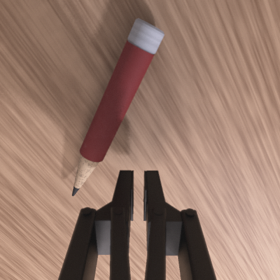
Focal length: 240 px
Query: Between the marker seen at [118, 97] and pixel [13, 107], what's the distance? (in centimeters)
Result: approx. 7.1 centimeters
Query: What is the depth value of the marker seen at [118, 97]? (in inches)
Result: approx. 5.3 inches
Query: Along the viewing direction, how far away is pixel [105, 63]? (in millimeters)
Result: approx. 143 millimeters
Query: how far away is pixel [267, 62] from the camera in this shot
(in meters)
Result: approx. 0.144 meters
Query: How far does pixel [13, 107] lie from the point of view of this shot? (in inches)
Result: approx. 6.0 inches
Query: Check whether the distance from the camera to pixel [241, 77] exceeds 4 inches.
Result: yes
